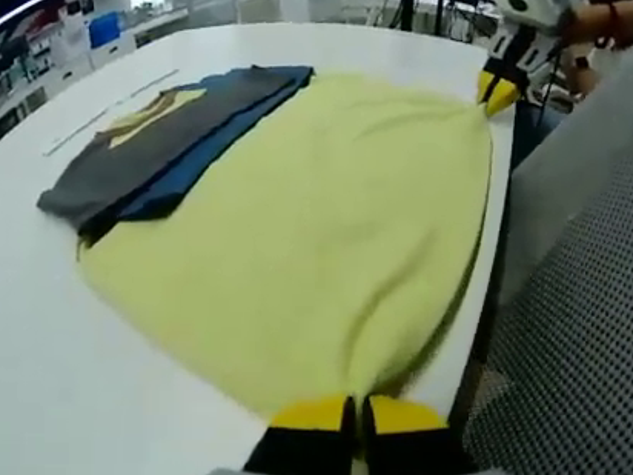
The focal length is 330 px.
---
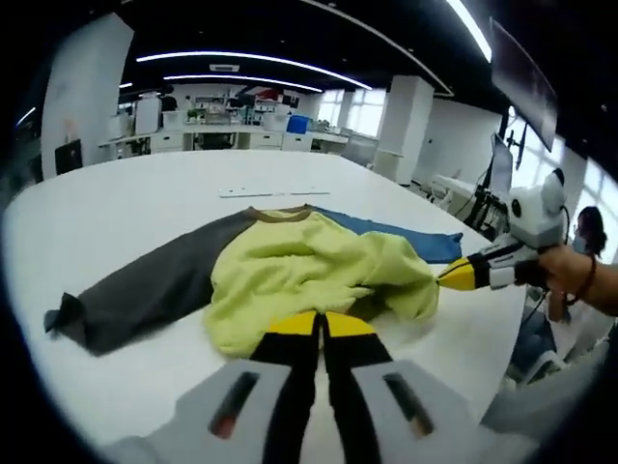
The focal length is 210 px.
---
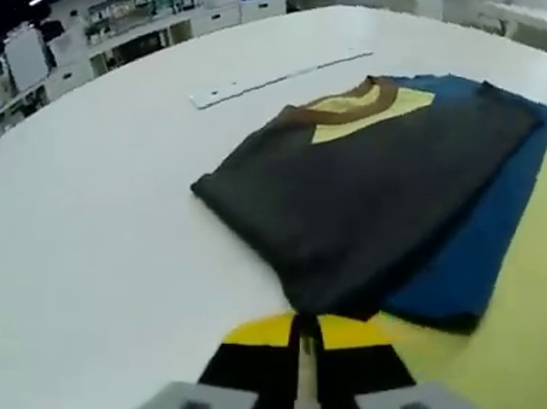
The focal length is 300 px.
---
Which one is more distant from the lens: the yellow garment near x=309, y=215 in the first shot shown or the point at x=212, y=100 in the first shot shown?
the point at x=212, y=100 in the first shot shown
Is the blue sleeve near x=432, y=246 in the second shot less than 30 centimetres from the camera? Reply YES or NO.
NO
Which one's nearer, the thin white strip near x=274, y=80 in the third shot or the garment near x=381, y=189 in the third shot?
the garment
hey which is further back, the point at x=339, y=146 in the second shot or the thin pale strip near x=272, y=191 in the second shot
the point at x=339, y=146 in the second shot
